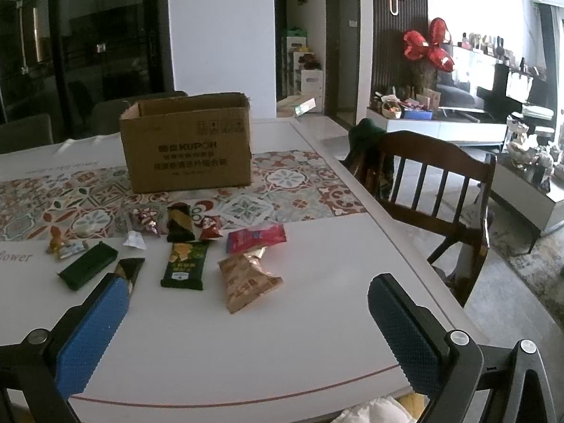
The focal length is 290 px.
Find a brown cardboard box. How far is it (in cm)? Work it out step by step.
Pixel: (180, 143)
Endpoints: (123, 148), (249, 137)
Span in pixels = sqrt((249 - 123)^2 + (148 - 137)^2) = 126 px
Actual span: about 22.2 cm
Distance = focal length * actual span / span in pixels = 290 * 22.2 / 126 = 51.1 cm
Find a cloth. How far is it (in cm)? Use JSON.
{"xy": [366, 135], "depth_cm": 64.0}
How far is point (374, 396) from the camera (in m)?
0.191
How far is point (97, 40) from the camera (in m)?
1.428
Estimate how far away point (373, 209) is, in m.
0.452
